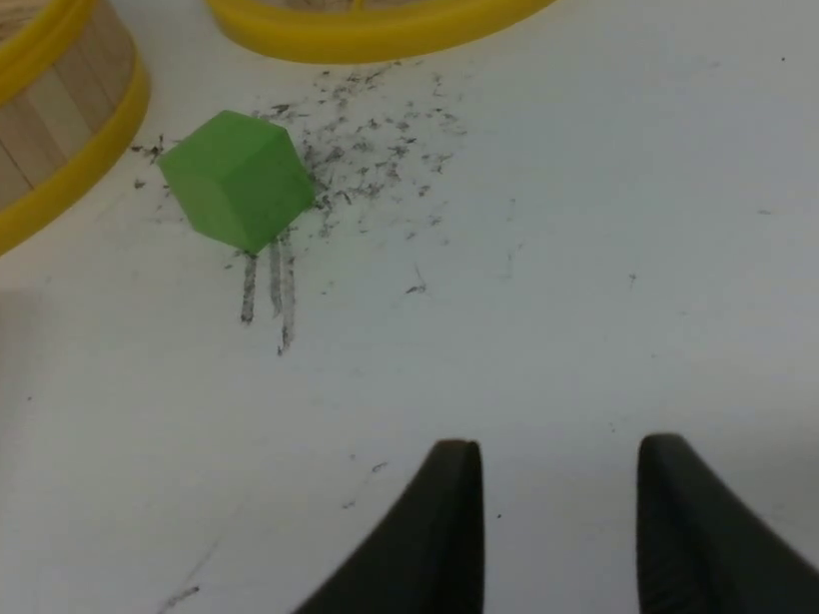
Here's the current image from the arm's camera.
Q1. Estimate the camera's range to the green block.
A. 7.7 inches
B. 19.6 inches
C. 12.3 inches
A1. C. 12.3 inches

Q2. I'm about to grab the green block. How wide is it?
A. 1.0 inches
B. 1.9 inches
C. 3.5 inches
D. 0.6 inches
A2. B. 1.9 inches

